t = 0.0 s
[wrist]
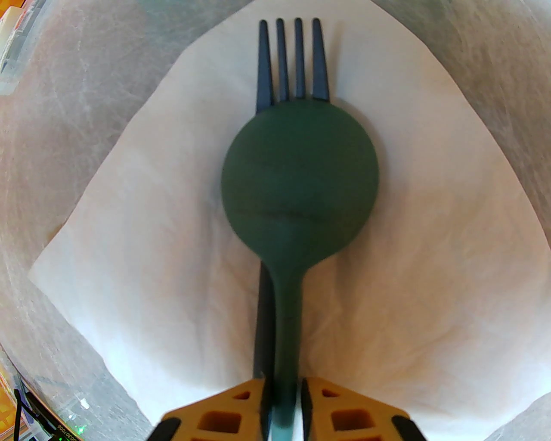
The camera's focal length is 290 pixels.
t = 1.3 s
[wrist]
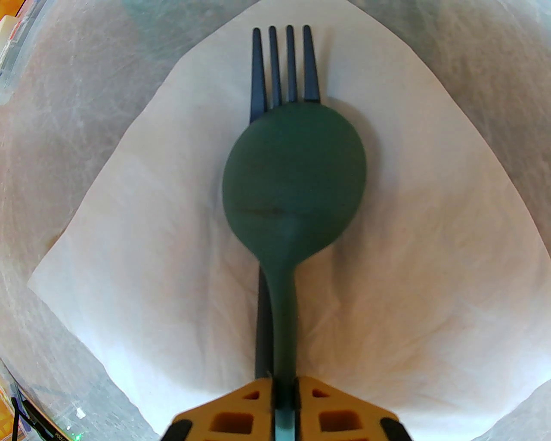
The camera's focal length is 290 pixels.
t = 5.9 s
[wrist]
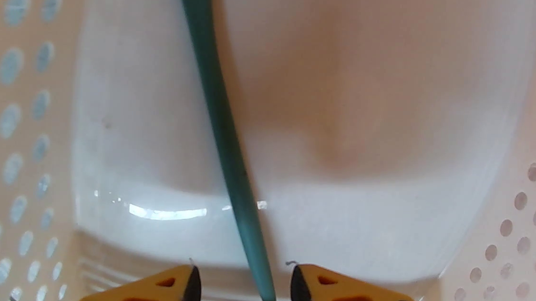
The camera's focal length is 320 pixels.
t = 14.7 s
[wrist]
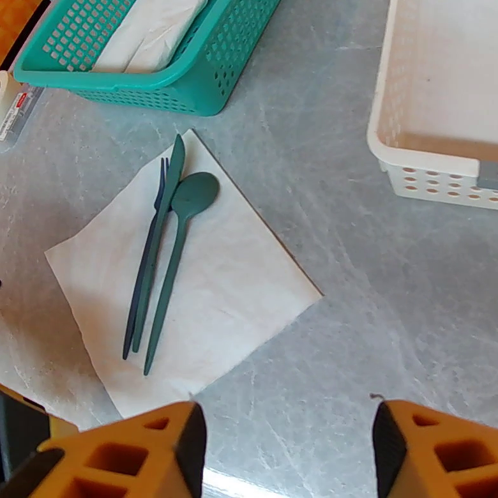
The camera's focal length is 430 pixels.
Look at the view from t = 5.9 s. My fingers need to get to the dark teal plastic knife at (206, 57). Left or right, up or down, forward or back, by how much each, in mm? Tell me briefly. 12 millimetres to the left, 54 millimetres up and 38 millimetres forward in the hand's frame.
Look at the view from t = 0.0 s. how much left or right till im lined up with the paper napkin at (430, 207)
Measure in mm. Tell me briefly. About 41 millimetres to the right, I think.
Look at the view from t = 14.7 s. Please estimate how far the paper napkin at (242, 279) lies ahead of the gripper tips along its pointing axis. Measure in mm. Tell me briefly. Looks like 197 millimetres.
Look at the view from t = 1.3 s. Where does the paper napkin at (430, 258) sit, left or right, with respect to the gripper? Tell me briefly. Should be right.
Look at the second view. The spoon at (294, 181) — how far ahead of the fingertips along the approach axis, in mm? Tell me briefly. About 17 millimetres.
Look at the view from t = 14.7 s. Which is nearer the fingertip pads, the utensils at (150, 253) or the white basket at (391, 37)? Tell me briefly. The white basket sits closer.
